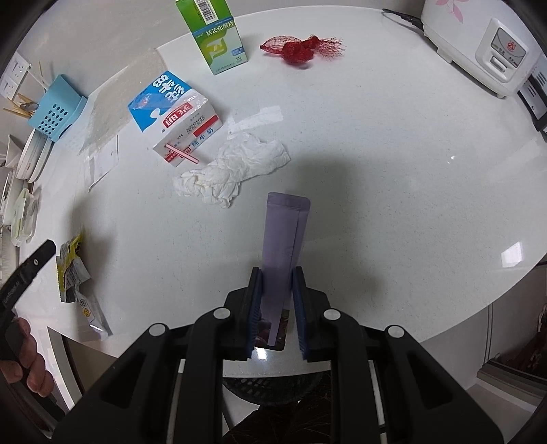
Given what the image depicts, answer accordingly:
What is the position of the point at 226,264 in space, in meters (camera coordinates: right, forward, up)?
(-0.040, 0.156, -0.032)

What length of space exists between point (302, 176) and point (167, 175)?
130 mm

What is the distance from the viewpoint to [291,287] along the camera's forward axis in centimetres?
12.0

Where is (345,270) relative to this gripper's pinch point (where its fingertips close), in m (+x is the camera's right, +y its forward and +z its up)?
(0.046, 0.015, 0.002)

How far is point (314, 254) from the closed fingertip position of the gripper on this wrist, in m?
0.034

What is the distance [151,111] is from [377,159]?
21.5cm

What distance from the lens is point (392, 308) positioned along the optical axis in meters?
0.133

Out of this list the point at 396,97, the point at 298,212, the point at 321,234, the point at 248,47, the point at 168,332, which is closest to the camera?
the point at 168,332

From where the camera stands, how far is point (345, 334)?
6.4 cm

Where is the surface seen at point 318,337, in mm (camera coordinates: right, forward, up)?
(14, 68, -42)

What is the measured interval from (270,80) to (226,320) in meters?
0.229

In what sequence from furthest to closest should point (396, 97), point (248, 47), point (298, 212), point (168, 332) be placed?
point (248, 47)
point (396, 97)
point (298, 212)
point (168, 332)

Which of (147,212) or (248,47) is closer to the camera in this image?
(147,212)

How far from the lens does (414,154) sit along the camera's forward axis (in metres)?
0.156

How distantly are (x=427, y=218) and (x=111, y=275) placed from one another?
1.016 feet

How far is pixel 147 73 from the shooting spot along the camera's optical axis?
0.786ft

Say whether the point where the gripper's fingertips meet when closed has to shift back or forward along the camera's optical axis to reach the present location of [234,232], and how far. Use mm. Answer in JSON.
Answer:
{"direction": "forward", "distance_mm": 32}

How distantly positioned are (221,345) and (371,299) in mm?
115

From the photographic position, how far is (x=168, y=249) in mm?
165

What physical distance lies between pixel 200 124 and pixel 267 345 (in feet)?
0.597

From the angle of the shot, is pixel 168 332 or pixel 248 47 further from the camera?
pixel 248 47

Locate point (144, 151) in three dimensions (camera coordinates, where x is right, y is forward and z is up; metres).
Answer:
(-0.153, 0.196, 0.081)

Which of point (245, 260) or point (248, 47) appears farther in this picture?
point (248, 47)

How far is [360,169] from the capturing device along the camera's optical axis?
0.521ft

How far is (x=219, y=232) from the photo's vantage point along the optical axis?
6.39 inches

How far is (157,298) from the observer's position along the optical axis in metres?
0.157

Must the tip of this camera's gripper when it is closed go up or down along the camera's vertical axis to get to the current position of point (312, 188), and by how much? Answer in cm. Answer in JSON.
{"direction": "up", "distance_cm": 6.3}
